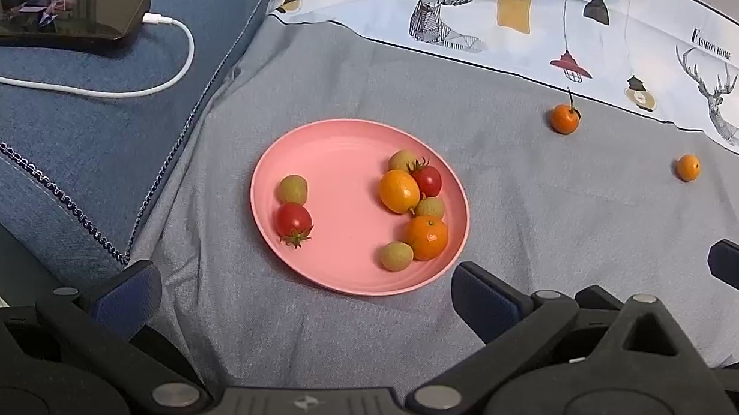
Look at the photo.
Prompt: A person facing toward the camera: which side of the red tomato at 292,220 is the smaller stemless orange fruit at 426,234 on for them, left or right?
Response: left

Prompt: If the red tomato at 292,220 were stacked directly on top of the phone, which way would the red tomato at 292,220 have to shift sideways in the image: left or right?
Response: left

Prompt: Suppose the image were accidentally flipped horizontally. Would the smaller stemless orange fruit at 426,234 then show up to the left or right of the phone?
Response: left

